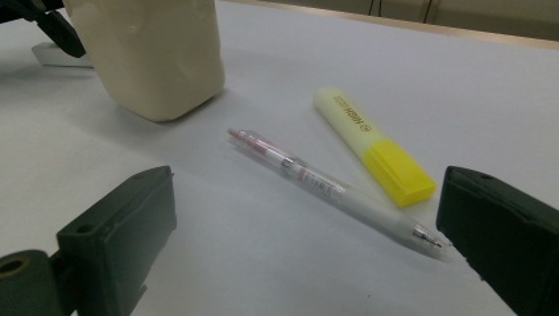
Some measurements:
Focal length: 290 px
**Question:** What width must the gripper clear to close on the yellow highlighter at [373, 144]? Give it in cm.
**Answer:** 2

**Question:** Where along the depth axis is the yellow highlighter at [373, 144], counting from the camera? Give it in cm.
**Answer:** 18

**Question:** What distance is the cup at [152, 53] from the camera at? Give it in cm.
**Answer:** 18

